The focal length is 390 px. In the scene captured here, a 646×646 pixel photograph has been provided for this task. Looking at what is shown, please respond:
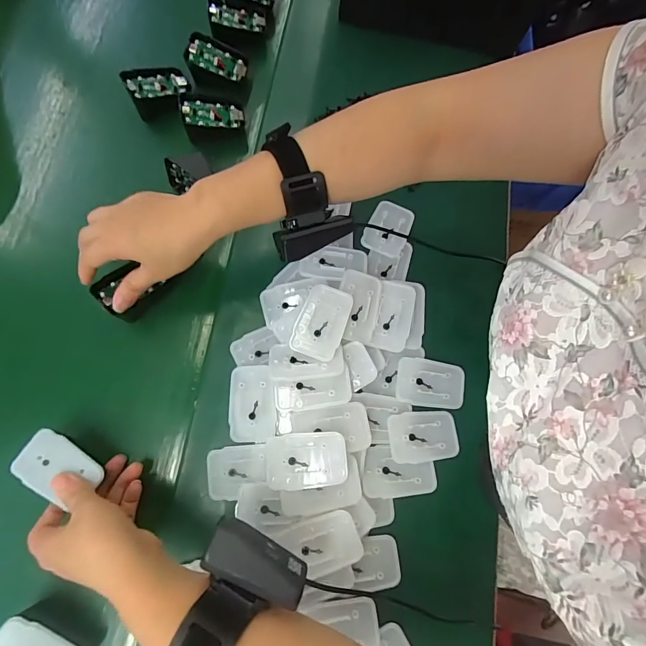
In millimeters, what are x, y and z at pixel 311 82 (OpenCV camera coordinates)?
(-15, -310, 497)

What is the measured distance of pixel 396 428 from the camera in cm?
36.2

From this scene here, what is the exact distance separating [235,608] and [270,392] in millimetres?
165

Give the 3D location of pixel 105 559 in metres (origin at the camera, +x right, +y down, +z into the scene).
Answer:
(-0.146, 0.158, 0.257)

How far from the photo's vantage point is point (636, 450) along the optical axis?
0.627ft

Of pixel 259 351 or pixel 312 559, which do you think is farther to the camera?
pixel 259 351

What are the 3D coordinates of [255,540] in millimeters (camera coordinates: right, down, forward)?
(-47, 151, 267)

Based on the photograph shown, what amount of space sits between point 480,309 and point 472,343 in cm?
3.8

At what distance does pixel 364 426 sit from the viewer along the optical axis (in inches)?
13.83

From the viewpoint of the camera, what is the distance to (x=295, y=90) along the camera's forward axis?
0.49 meters

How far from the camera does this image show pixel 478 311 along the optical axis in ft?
1.36

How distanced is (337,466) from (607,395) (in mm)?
204

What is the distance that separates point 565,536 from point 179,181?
0.45 m

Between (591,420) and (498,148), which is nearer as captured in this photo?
(591,420)

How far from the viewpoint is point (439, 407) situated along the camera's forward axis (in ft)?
1.23

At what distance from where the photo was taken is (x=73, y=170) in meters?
0.44

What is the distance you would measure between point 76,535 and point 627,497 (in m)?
0.33

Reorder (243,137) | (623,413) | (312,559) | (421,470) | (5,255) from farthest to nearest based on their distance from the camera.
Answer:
(5,255), (243,137), (421,470), (312,559), (623,413)

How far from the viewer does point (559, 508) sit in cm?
21.2

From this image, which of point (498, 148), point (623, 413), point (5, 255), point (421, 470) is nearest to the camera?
point (623, 413)

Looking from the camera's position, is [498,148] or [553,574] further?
[498,148]

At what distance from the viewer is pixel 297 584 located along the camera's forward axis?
255mm

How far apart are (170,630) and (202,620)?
0.02 m
